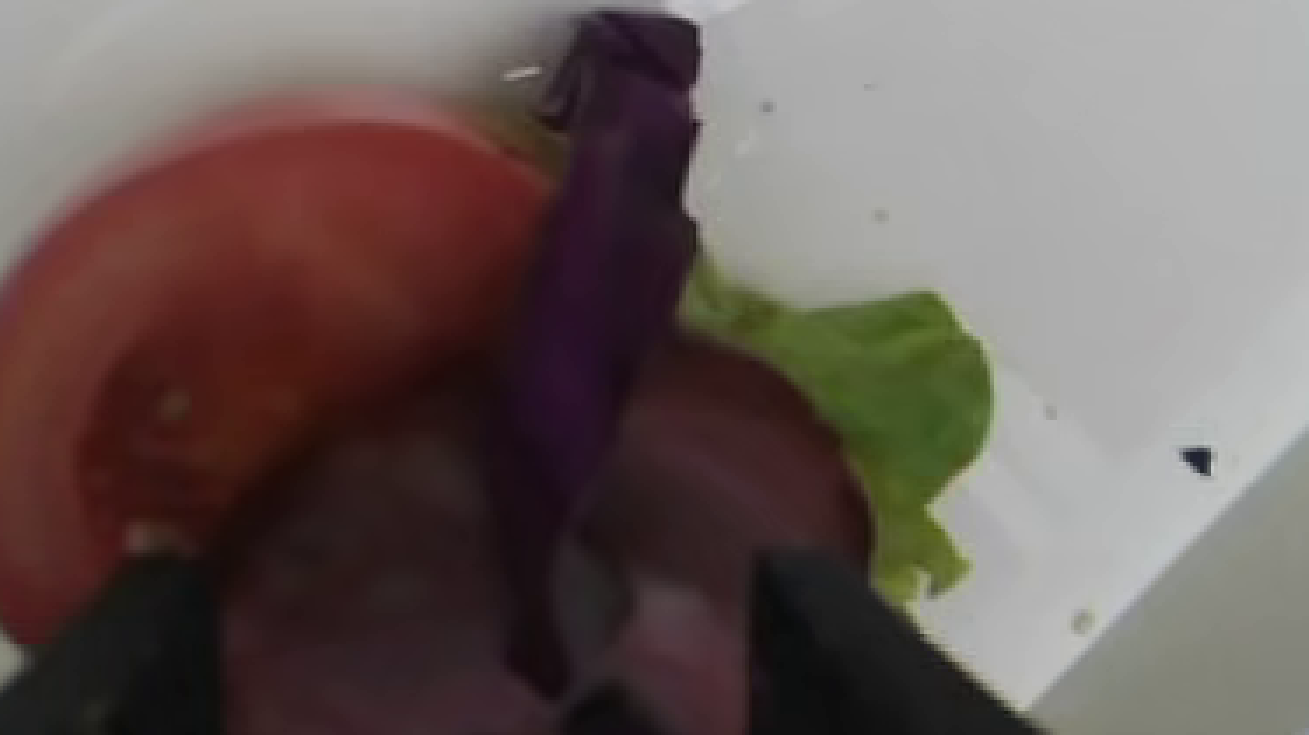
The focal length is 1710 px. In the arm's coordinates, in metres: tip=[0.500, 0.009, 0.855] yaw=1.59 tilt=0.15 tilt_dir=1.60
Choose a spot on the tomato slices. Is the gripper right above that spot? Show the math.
Tomato slices: at (211, 348)
Where the gripper would land: (443, 512)
Offset right in the image ≈ -0.019 m
Offset up in the image ≈ 0.013 m
Image right, in the arm's axes = (cos(yaw), sin(yaw)) = (cos(1.59), sin(1.59)) = (-0.019, 1.000)
Image up, in the arm's axes = (-sin(yaw), cos(yaw)) = (-1.000, -0.019)
Move = offset right * image right + offset up * image up = -0.019 * (-0.019, 1.000) + 0.013 * (-1.000, -0.019) = (-0.013, -0.019) m
Goal = tip + move = (0.500, 0.009) + (-0.013, -0.019) = (0.487, -0.010) m
Length of the move = sqrt((-0.013)^2 + (-0.019)^2) = 0.023 m
Lined up (within 0.02 m)? 0.023 >= 0.02, so no
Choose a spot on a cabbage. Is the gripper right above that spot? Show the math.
Cabbage: at (579, 404)
Where the gripper would land: (443, 512)
Offset right in the image ≈ 0.010 m
Offset up in the image ≈ 0.011 m
Image right, in the arm's axes = (cos(yaw), sin(yaw)) = (cos(1.59), sin(1.59)) = (-0.019, 1.000)
Image up, in the arm's axes = (-sin(yaw), cos(yaw)) = (-1.000, -0.019)
Move = offset right * image right + offset up * image up = 0.010 * (-0.019, 1.000) + 0.011 * (-1.000, -0.019) = (-0.011, 0.010) m
Goal = tip + move = (0.500, 0.009) + (-0.011, 0.010) = (0.489, 0.019) m
Length of the move = sqrt((-0.011)^2 + 0.010^2) = 0.015 m
Lined up (within 0.02 m)? 0.015 < 0.02, so yes
